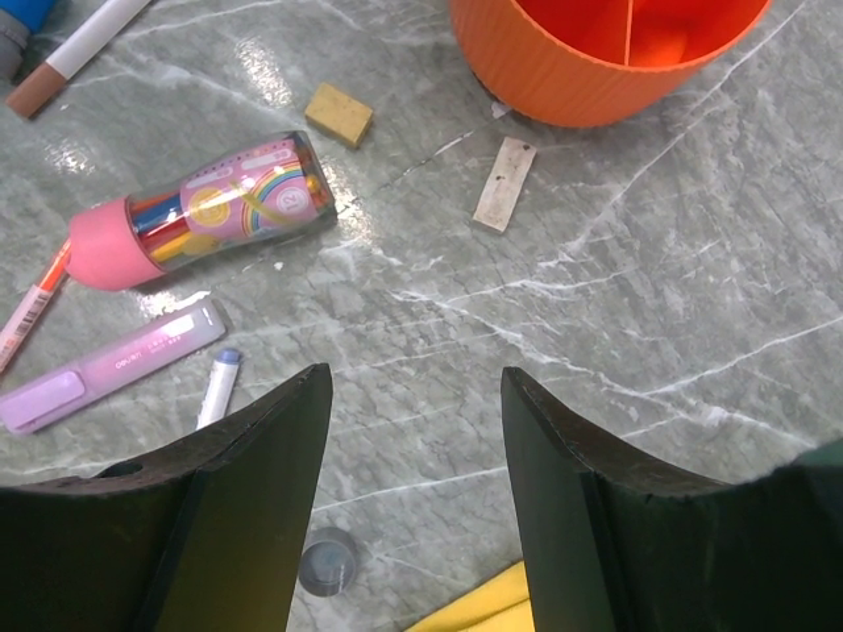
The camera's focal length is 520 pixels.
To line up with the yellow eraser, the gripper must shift left.
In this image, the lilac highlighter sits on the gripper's left.
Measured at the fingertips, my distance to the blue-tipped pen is seventeen centimetres.
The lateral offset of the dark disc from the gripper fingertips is five centimetres to the left.
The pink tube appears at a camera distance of twenty-five centimetres.
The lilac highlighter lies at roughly twenty-seven centimetres from the camera.
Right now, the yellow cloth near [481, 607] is twenty centimetres from the gripper tips.
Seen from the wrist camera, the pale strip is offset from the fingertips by five centimetres to the right.
